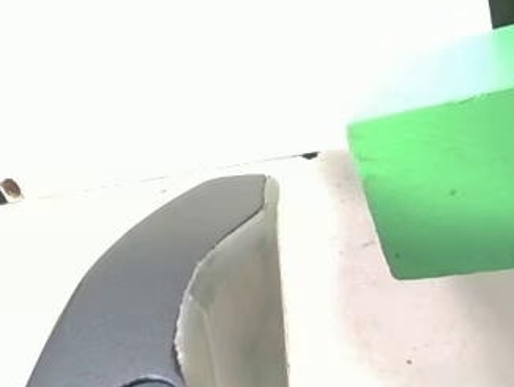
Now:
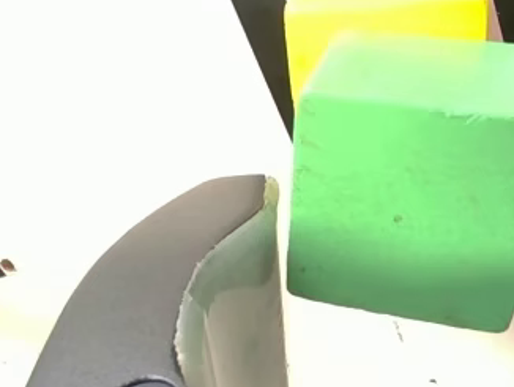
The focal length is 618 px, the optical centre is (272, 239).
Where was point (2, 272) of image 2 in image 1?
[3, 197]
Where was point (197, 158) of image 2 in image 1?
[326, 43]
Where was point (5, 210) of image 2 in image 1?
[15, 106]
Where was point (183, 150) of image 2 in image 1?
[305, 28]
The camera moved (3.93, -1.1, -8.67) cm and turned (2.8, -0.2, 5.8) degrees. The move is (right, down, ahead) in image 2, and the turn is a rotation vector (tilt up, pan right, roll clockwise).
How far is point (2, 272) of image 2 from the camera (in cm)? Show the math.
Match in image 1: (3, 197)
Lens distortion: small
Without the rotation = (3, 197) rotated by (-2.8, 0.2, -5.8) degrees = (5, 254)
Parallax in y = 254 - 272 = -18 px
Pixels from centre = 254 - 239 = 15 px
Depth = (focal length · move down - pixels from centre · move ahead) / parallax = (618 · (-1.1) - 15 · (-8.67)) / (-18) = (-679.8 - (-130.05)) / (-18) = -549.75 / (-18) = 30.5 cm
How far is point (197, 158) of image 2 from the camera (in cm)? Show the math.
Match in image 1: (326, 43)
Lens distortion: small
Without the rotation = (326, 43) rotated by (-2.8, 0.2, -5.8) degrees = (309, 71)
Parallax in x = 309 - 197 = 112 px
Pixels from centre = 309 - 272 = 37 px
Depth = (focal length · move right - pixels from centre · move ahead) / parallax = (618 · 3.93 - 37 · (-8.67)) / 112 = (2428.74 - (-320.79)) / 112 = 2749.53 / 112 = 24.5 cm
